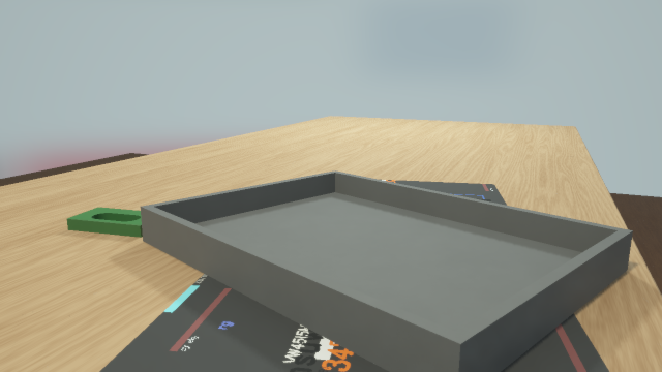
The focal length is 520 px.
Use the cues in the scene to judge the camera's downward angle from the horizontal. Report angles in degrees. 13°
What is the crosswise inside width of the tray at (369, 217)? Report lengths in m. 0.231 m
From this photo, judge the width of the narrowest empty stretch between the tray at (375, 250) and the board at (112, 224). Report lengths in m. 0.013 m
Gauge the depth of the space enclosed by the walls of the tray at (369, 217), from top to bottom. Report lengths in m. 0.024 m
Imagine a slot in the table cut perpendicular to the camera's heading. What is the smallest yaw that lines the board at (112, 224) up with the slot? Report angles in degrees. 15°
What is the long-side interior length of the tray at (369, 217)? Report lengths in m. 0.315 m
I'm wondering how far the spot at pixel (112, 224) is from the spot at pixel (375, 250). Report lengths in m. 0.254 m
